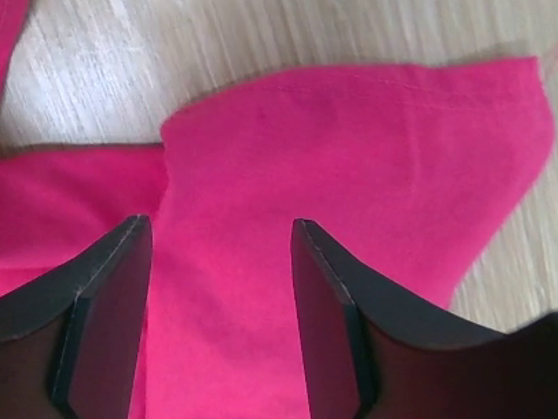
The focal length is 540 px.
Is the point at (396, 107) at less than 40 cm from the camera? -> yes
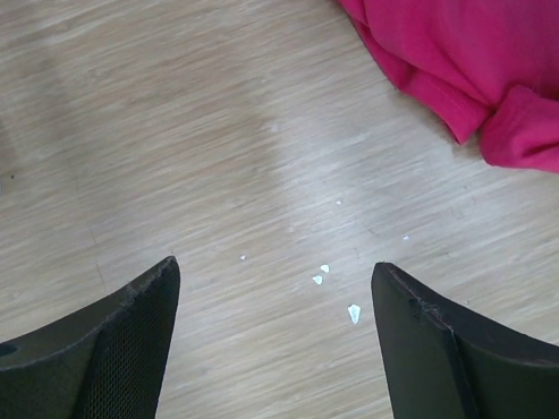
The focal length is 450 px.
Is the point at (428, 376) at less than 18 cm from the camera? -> yes
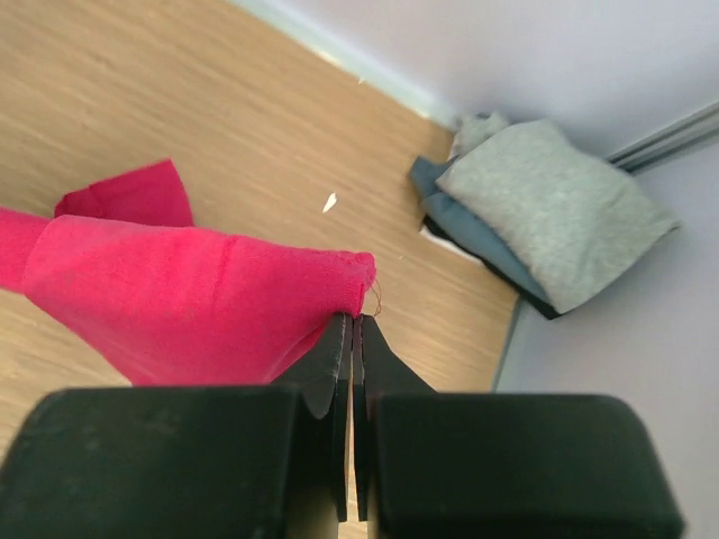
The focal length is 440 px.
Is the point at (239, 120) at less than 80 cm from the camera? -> yes
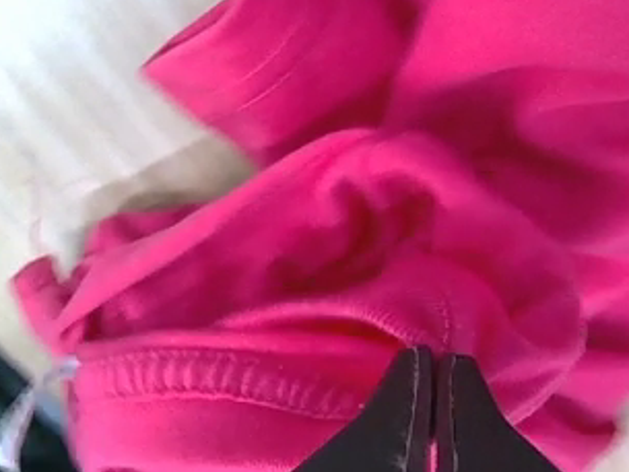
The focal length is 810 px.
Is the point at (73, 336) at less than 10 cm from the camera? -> no
